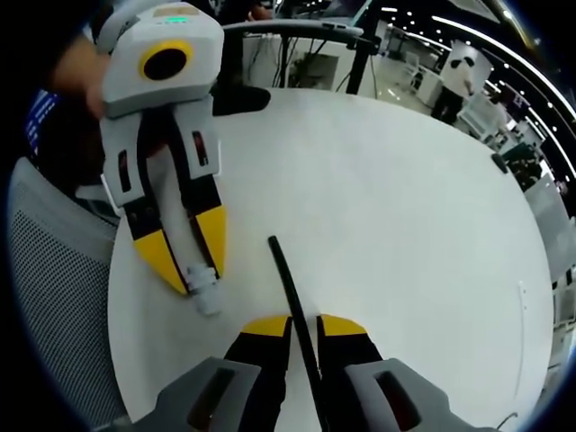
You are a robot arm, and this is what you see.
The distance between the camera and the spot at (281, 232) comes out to 15.4cm.
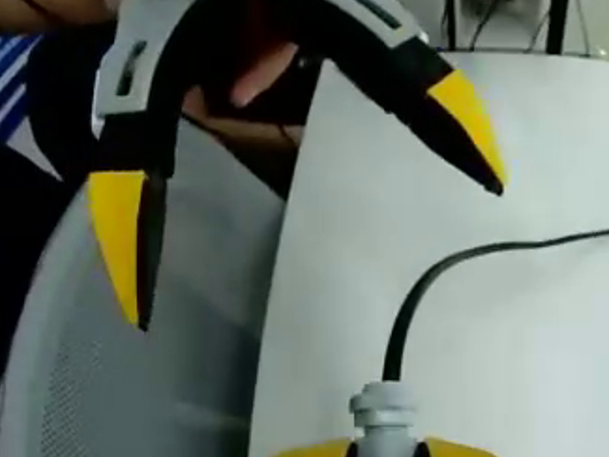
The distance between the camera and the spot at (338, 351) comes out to 31.0cm.
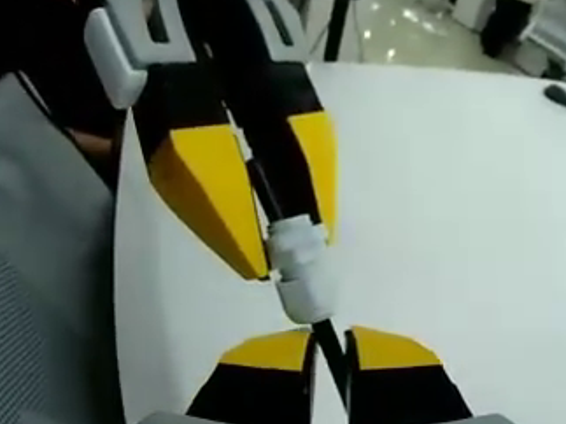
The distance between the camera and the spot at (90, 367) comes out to 24.9cm.
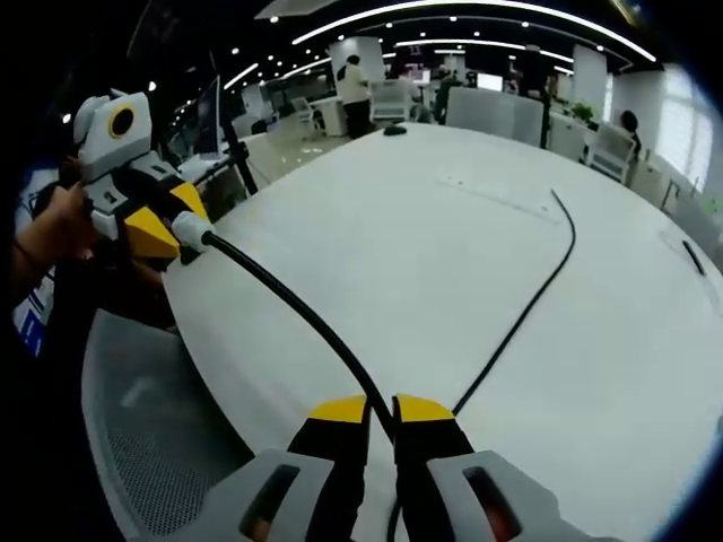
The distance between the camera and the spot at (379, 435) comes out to 19.4cm.
